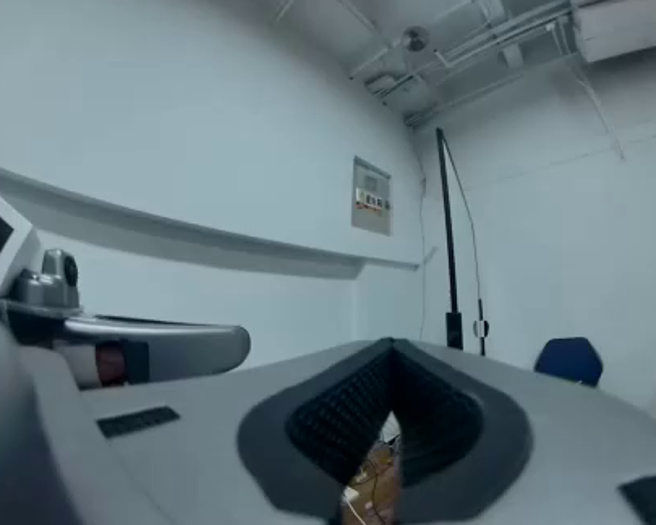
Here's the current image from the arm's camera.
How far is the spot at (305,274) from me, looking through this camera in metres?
Estimated at 1.56 metres.
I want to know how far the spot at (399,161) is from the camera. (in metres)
2.05 metres from the camera.
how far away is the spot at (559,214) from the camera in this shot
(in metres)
Looks like 1.23 metres.
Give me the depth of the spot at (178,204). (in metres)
Maybe 1.01 metres.
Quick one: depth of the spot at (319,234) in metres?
The spot at (319,234) sits about 1.45 metres away.
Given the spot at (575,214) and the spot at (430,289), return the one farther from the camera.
The spot at (430,289), by depth.
